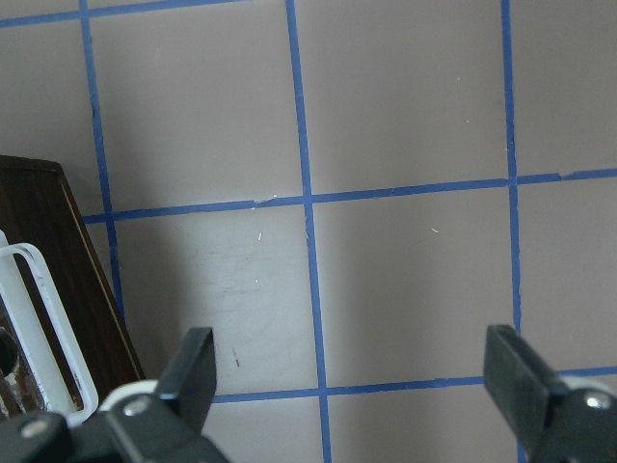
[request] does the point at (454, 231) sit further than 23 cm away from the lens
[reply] yes
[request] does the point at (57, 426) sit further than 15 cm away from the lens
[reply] no
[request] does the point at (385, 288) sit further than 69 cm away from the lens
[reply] no
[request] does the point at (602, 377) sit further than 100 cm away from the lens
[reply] no
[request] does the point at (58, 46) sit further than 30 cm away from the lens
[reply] yes
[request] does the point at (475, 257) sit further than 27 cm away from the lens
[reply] yes
